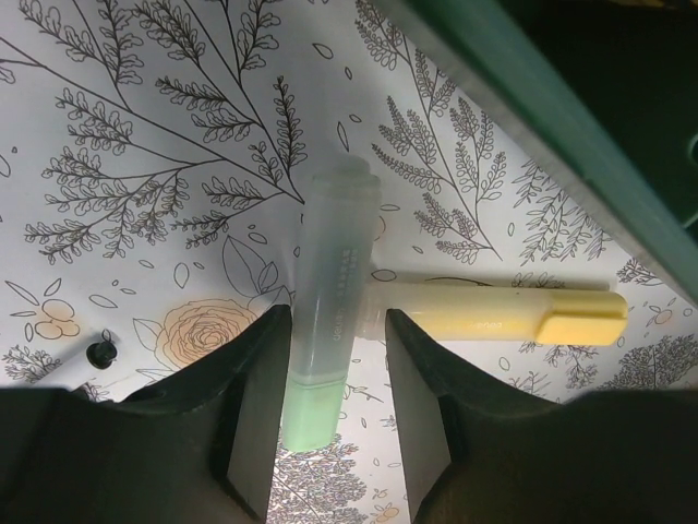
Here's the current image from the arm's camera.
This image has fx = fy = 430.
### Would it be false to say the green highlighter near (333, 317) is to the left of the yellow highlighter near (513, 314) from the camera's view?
No.

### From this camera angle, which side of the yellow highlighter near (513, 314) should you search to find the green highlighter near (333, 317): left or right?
Left.

